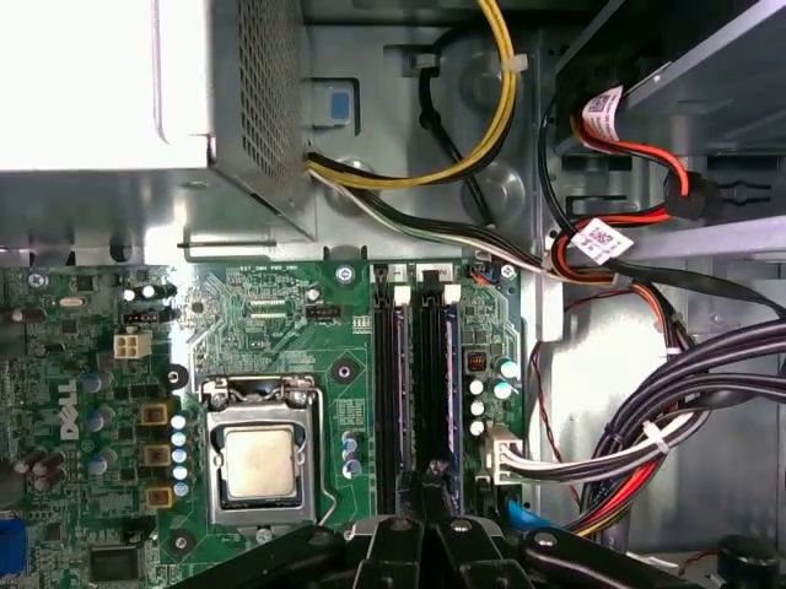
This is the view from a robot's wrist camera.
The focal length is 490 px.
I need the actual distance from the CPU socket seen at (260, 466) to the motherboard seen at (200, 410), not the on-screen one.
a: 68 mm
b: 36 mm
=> b
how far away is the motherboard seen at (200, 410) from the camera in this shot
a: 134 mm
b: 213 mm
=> b
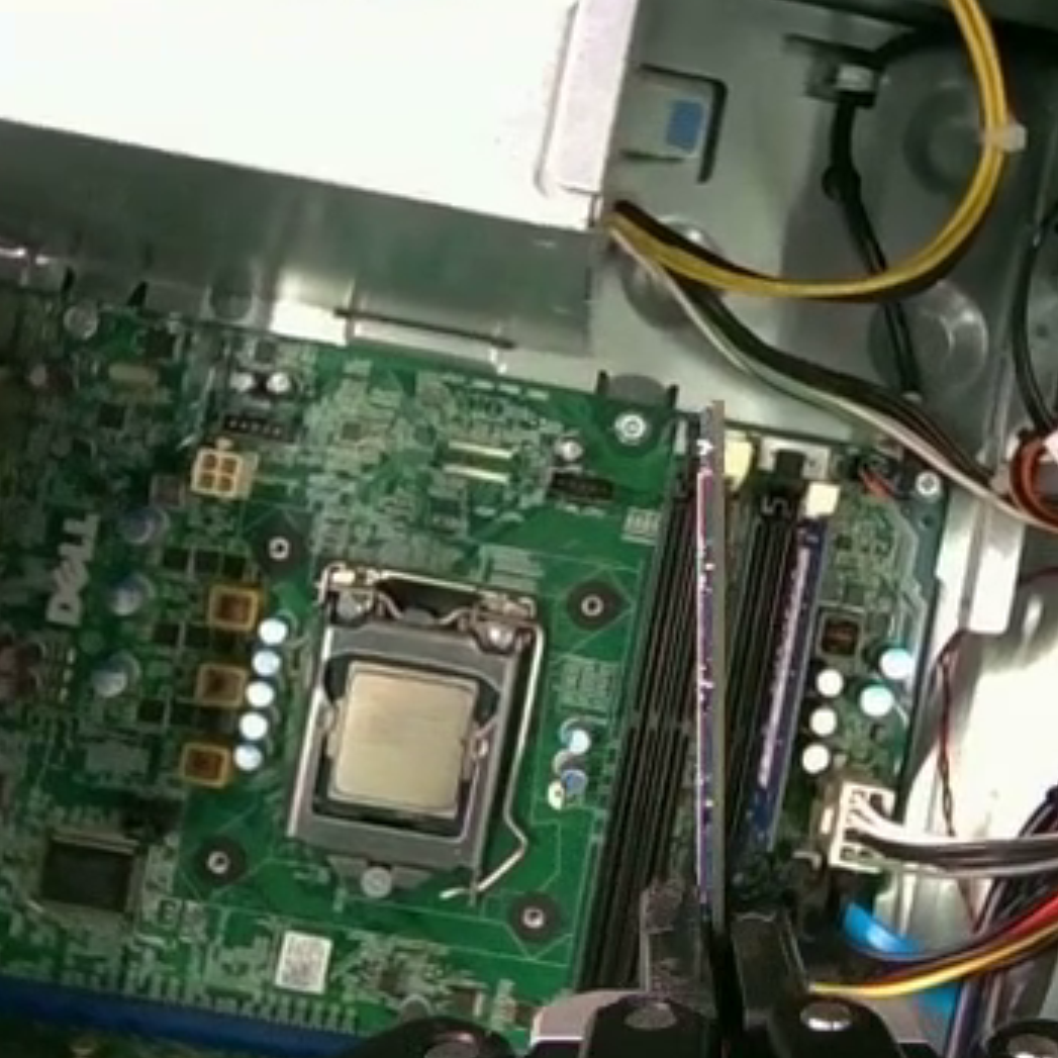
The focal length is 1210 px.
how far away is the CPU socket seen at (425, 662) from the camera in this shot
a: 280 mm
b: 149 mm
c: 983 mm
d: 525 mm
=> a
